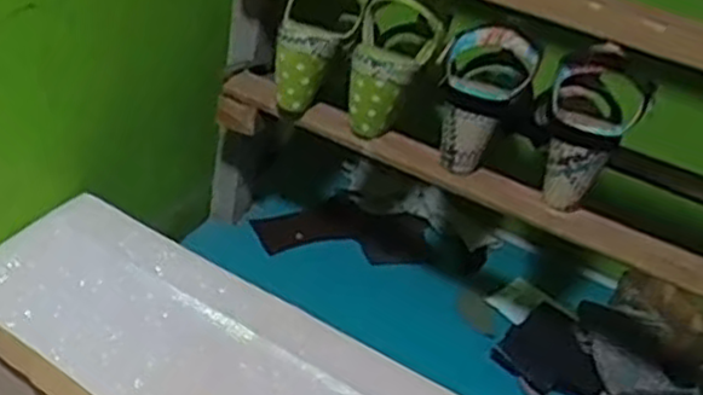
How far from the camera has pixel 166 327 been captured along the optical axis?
76.1 centimetres

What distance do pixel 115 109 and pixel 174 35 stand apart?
4.55 inches

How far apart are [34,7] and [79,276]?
0.256m

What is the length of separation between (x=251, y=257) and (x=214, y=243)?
0.053 meters

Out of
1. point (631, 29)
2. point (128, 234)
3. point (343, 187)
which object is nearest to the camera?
point (631, 29)

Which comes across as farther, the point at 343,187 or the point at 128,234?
the point at 343,187

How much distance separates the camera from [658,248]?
0.819m

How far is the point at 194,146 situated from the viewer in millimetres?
1119

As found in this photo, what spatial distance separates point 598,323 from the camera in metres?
1.075

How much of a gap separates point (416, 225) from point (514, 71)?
1.041ft

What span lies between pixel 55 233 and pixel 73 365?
0.174 m

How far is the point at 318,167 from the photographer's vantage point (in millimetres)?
1247

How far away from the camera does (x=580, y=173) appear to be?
0.814m

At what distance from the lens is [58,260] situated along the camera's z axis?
810 mm

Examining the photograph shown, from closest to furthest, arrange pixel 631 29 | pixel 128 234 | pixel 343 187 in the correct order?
1. pixel 631 29
2. pixel 128 234
3. pixel 343 187

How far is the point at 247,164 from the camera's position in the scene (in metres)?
1.198

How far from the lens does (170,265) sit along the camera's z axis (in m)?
0.817

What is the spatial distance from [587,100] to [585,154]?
18.8 centimetres

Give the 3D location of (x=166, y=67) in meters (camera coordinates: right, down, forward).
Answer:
(-0.228, -0.161, 1.036)

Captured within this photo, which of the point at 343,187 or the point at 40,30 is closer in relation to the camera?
the point at 40,30

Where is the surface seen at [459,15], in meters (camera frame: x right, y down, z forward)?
(0.098, -0.172, 0.852)

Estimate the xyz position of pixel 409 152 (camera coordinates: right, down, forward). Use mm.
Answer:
(55, -44, 883)
